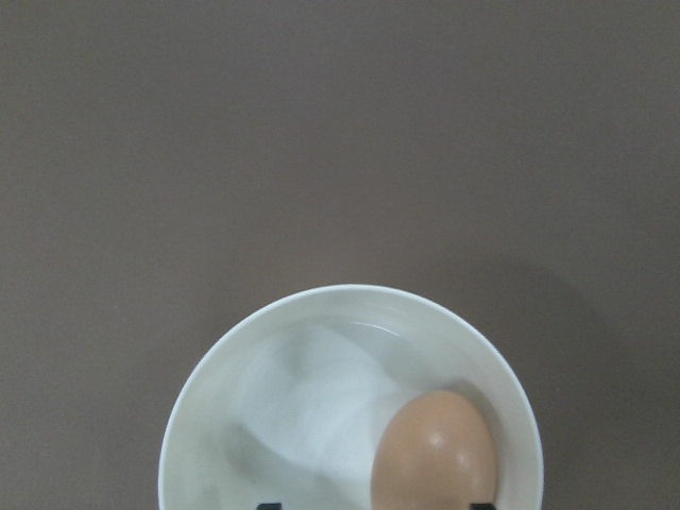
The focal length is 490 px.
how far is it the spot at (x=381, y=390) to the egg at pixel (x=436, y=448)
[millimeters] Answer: The distance is about 34 millimeters.
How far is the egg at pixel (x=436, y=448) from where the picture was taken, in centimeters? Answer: 16.2 centimeters from the camera.
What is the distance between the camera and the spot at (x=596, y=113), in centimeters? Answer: About 20.5 centimeters.
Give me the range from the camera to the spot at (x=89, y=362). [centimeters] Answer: Looks like 19.5 centimeters.
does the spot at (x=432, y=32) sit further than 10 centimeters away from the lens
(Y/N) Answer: Y.
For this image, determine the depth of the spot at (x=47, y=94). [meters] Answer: The spot at (x=47, y=94) sits about 0.199 meters away.
